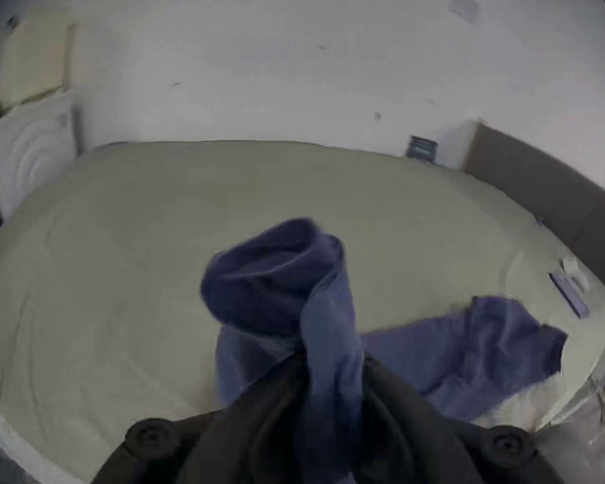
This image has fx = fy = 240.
Which one is farther, camera-wise: the surface at <394, 337> or the surface at <510, 169>?
1: the surface at <510, 169> 2: the surface at <394, 337>
1
Find the depth of the surface at <182, 351>.
1: 50 centimeters 2: 24 centimeters 3: 11 centimeters 4: 5 centimeters
2
State how much farther from the camera the surface at <195, 223> is than the surface at <455, 291>.
1: 18 centimeters 2: 9 centimeters 3: 38 centimeters 4: 77 centimeters
2
From where this photo was taken, how far away is the surface at <279, 44>?
1: 40 centimeters 2: 160 centimeters 3: 80 centimeters
3
The surface at <279, 44> from the surface at <195, 223>, distance?
1: 45 centimeters 2: 23 centimeters 3: 90 centimeters
3
Tell me the distance between the camera and the surface at <162, 340>.
1: 14 centimeters 2: 42 centimeters 3: 24 centimeters 4: 73 centimeters
3
Estimate the true distance between the surface at <394, 337> and the surface at <182, 351>.
1: 57 centimeters 2: 38 centimeters 3: 26 centimeters 4: 17 centimeters
3
